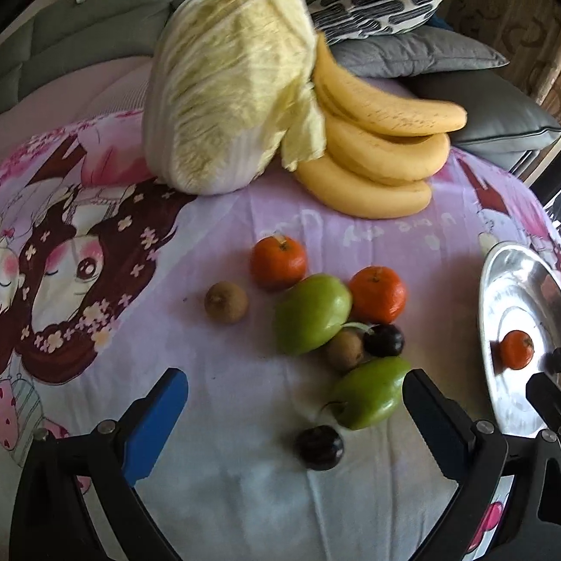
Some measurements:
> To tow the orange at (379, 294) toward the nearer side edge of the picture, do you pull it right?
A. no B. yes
B. yes
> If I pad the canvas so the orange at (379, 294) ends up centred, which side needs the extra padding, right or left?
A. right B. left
A. right
